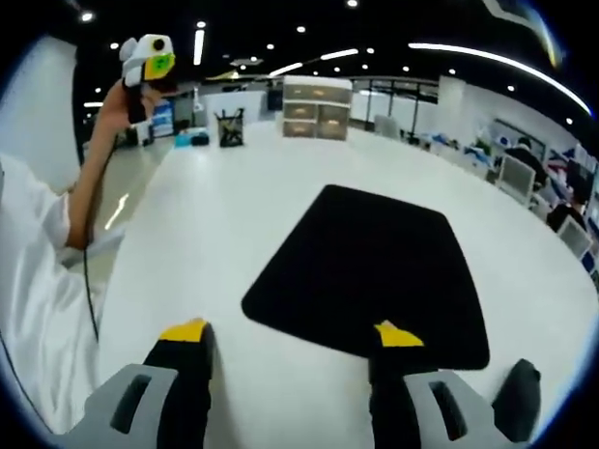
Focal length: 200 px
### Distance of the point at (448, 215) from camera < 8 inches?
No.

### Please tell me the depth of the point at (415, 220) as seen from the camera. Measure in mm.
248 millimetres.

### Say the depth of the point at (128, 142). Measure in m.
4.988 metres.

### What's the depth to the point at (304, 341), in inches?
4.5 inches.

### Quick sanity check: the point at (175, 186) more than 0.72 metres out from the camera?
No.

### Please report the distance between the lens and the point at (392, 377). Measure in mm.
59 millimetres.

